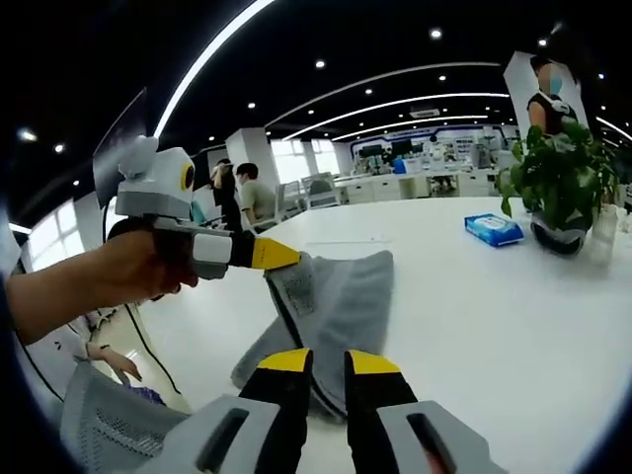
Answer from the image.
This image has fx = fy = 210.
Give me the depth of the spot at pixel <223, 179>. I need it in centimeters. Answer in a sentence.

The camera sees the spot at pixel <223, 179> at a depth of 219.2 cm.

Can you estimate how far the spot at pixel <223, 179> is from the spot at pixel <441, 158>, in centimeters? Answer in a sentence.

The actual distance between the spot at pixel <441, 158> and the spot at pixel <223, 179> is close to 316.3 cm.

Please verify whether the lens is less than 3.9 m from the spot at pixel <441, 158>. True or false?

True

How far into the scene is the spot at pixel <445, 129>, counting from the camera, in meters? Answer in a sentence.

The depth of the spot at pixel <445, 129> is 4.719 m.

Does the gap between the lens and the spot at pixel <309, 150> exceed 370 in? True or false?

False

